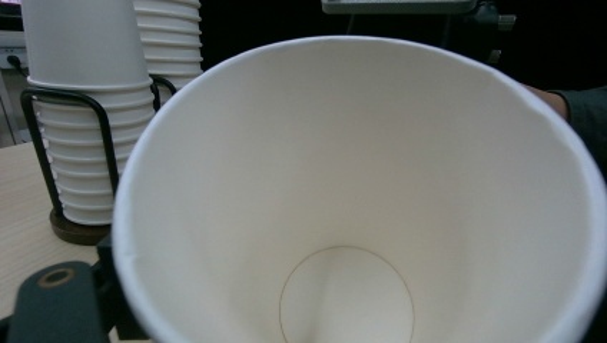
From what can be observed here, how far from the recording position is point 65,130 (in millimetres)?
239

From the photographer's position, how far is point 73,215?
0.881 feet

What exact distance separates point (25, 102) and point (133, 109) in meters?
0.076

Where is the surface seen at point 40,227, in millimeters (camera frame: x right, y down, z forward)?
(-243, 52, 285)

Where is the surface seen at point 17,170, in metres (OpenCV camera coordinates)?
(-0.355, -0.001, 0.383)

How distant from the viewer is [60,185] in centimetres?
26.2

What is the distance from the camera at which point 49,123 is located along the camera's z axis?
0.239m

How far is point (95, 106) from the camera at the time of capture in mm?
229

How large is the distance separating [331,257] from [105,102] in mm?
214

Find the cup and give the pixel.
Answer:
(358, 215)

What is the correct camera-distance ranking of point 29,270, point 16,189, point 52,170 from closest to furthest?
point 29,270, point 52,170, point 16,189

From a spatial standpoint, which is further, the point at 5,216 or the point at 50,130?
the point at 5,216

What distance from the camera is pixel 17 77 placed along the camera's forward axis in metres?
1.304

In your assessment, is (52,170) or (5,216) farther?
(5,216)

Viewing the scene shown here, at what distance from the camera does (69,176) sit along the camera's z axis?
10.01 inches

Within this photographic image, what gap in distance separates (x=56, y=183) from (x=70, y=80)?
95mm

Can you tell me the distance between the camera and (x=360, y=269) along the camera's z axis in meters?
0.130

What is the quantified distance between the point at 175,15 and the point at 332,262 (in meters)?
0.294
